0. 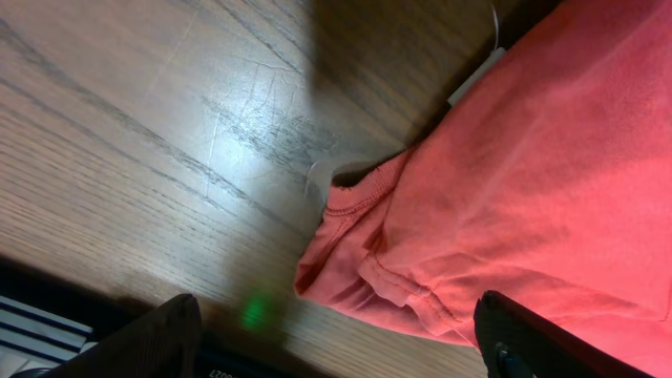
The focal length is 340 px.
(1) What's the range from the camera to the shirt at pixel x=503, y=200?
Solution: 0.163 m
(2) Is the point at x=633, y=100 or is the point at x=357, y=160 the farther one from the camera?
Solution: the point at x=357, y=160
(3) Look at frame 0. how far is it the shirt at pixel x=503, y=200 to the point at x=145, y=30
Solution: 0.180 m
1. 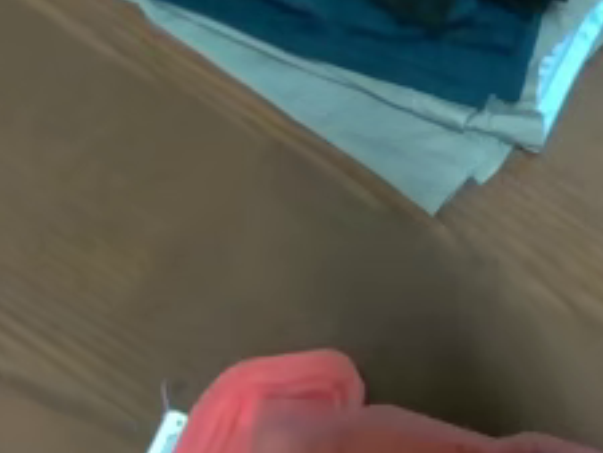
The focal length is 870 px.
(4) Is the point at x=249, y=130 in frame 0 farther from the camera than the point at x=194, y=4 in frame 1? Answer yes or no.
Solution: no
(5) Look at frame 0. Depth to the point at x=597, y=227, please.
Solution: 0.167 m
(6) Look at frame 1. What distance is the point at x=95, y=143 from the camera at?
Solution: 0.530 m
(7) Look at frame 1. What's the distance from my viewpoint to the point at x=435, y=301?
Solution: 0.507 m
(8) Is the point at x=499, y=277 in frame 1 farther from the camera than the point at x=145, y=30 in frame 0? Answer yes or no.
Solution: yes
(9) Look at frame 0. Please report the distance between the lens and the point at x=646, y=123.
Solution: 0.133 m
